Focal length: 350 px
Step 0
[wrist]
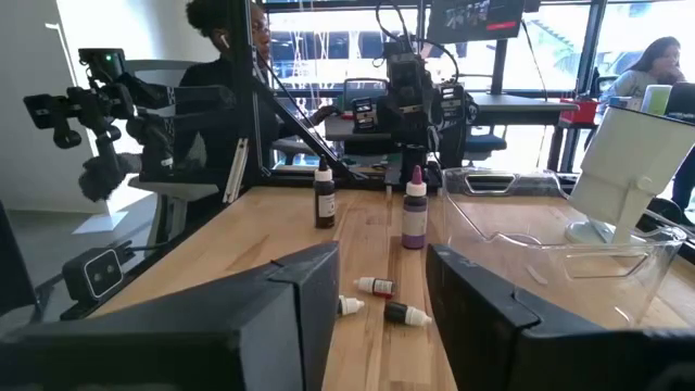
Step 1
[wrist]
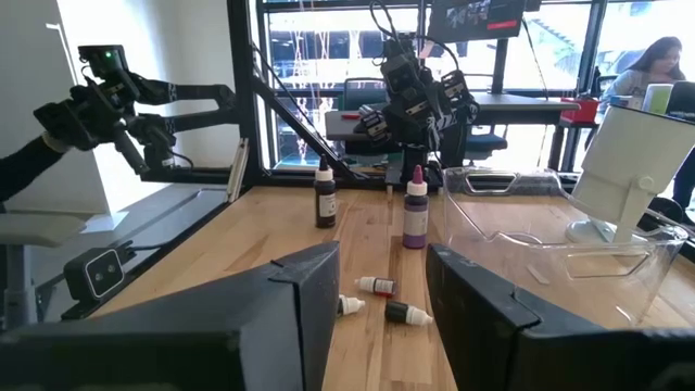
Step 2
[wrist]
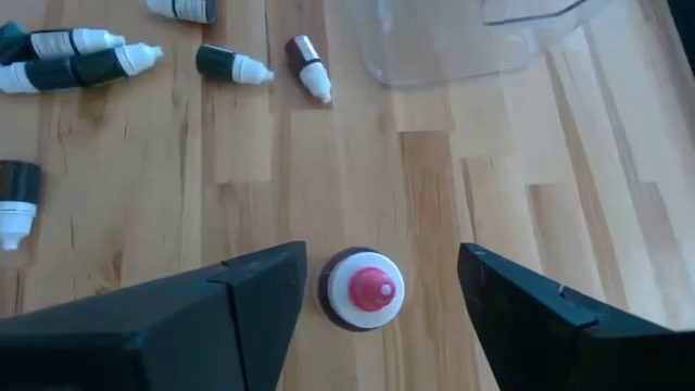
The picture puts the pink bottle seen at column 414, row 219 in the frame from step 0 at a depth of 505 mm.
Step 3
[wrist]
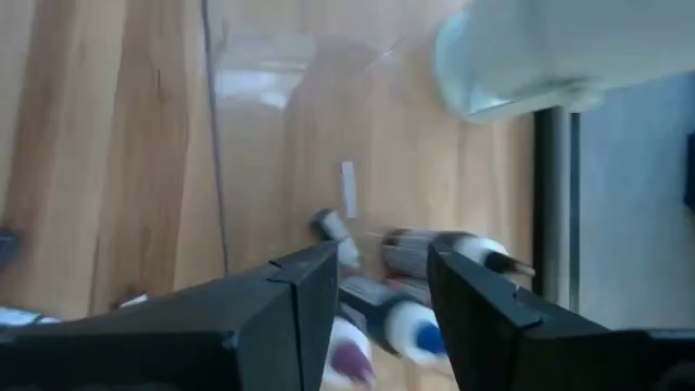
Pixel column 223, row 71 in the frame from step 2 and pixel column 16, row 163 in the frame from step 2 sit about 129 mm from each other.
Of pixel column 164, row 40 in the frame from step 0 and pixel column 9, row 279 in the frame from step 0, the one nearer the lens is pixel column 9, row 279 in the frame from step 0.
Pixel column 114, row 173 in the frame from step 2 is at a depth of 218 mm.
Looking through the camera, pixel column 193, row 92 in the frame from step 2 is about 238 mm away.
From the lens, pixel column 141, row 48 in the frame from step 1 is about 3010 mm away.
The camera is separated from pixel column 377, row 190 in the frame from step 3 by 287 mm.
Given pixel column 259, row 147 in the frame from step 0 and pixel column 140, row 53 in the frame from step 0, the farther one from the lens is pixel column 140, row 53 in the frame from step 0.
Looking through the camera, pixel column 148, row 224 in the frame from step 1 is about 2640 mm away.
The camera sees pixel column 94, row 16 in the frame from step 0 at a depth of 2592 mm.
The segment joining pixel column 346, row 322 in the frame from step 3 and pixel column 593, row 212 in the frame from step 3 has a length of 371 mm.
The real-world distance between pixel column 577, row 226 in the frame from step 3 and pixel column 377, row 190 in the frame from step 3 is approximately 253 mm.
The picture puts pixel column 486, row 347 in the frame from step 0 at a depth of 69 mm.
